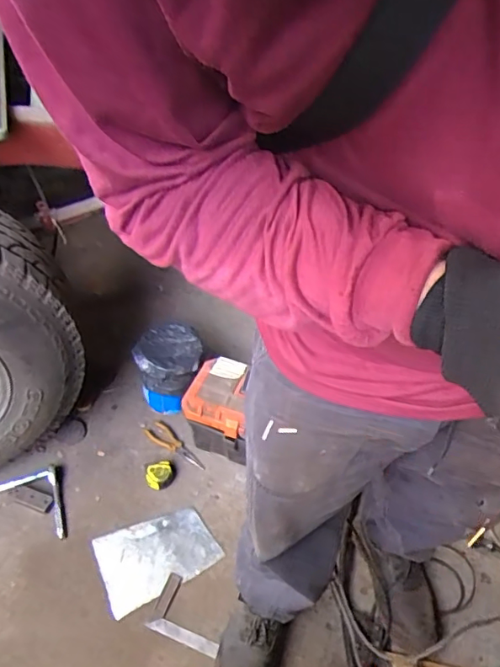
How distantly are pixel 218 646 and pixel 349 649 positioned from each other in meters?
0.270

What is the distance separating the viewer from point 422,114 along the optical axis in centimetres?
24.9

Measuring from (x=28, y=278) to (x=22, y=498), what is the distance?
23.11 inches

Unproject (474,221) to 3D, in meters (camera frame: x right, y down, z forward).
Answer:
(0.118, -0.059, 0.271)

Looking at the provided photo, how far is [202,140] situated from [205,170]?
20 millimetres

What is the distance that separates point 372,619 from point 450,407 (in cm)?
79.1

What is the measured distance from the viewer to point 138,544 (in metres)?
1.219

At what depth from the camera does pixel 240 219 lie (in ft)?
1.074

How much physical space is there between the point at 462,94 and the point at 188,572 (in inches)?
45.91

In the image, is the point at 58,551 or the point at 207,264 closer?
the point at 207,264

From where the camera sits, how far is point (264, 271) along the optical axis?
0.331 m

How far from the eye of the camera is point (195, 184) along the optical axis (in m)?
0.332

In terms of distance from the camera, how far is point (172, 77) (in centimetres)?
27.7

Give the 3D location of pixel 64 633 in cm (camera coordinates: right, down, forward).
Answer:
(-38.3, 61.9, 106.6)

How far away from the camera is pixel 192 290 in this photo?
82.54 inches

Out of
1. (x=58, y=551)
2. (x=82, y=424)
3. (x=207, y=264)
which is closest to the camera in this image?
(x=207, y=264)

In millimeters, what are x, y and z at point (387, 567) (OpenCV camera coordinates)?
(291, 494, 1093)

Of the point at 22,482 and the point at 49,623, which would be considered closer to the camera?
the point at 49,623

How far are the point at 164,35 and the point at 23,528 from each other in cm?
127.0

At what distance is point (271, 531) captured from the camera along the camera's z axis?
27.55 inches

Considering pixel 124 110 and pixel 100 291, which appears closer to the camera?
pixel 124 110

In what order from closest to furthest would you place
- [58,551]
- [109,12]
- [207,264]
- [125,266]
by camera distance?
[109,12] → [207,264] → [58,551] → [125,266]

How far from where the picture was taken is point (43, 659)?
1.028 metres
